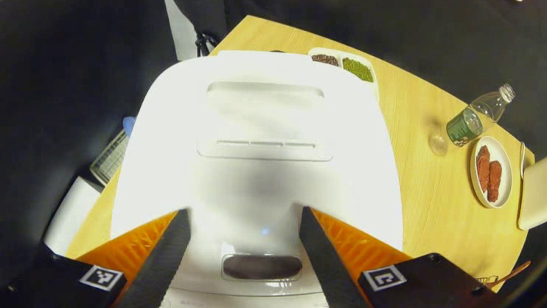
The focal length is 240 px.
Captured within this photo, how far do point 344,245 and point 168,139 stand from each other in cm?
15.0

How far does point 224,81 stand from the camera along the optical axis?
0.662ft

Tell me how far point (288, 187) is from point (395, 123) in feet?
1.223

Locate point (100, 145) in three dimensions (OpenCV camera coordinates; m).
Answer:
(-0.697, -0.014, 0.771)

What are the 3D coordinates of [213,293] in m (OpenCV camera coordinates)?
(-0.037, 0.114, 0.135)

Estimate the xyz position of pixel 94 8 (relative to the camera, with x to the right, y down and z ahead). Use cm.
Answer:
(-46.9, -42.8, 37.2)

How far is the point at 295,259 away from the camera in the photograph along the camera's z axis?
152 millimetres

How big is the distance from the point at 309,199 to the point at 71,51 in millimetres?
673

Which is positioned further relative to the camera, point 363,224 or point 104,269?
point 363,224

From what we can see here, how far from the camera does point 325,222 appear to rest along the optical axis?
0.448 ft

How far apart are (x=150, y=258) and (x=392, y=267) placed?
0.106 metres

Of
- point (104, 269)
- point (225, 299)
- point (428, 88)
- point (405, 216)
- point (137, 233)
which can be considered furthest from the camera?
point (428, 88)

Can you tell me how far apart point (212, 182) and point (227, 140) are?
1.56 inches

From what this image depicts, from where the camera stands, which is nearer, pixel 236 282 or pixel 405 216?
pixel 236 282

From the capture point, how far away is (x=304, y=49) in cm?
51.3

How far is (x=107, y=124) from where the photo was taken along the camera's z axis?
752 millimetres

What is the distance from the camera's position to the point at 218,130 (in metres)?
0.183

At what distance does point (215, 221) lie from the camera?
15.6 cm

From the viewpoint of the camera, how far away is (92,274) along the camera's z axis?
0.059 meters

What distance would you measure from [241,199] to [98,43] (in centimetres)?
69.5

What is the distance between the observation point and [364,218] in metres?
0.167

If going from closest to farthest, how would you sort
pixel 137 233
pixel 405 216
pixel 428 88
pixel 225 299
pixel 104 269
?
1. pixel 104 269
2. pixel 137 233
3. pixel 225 299
4. pixel 405 216
5. pixel 428 88

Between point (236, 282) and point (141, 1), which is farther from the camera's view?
point (141, 1)
